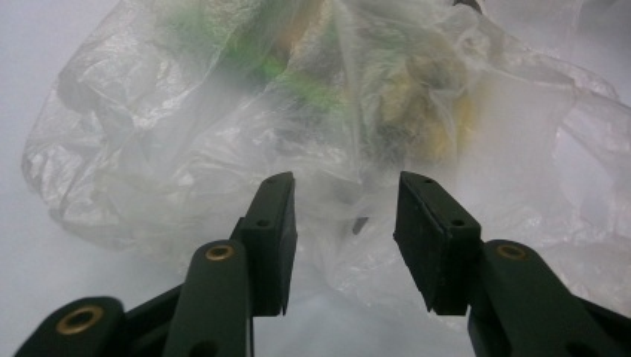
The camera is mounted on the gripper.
Is the spot at 407,180 farther from the camera than the spot at 323,307, or is it the other way around?
A) the spot at 407,180
B) the spot at 323,307
-> B) the spot at 323,307
Which is closer to the camera if you compare the spot at 64,23 and the spot at 201,216?
A) the spot at 201,216
B) the spot at 64,23
-> A) the spot at 201,216
camera to the spot at 72,298 distance pls
A) 10.5cm
B) 21.4cm
C) 15.0cm
D) 7.4cm
-> C) 15.0cm
distance from camera to the spot at 264,95?
A) 18.0cm
B) 10.3cm
C) 5.9cm
-> A) 18.0cm
Taking depth into account, what's the distance between the spot at 201,216 and the spot at 72,298?
A) 7.3cm
B) 15.7cm
-> A) 7.3cm
From the camera's point of view, is the spot at 241,139 more than 39cm away?
A) No
B) Yes
-> A) No
For the log: distance between the spot at 64,23 and the spot at 264,95?
A) 15.6cm
B) 28.9cm
C) 8.4cm
D) 53.6cm
-> A) 15.6cm
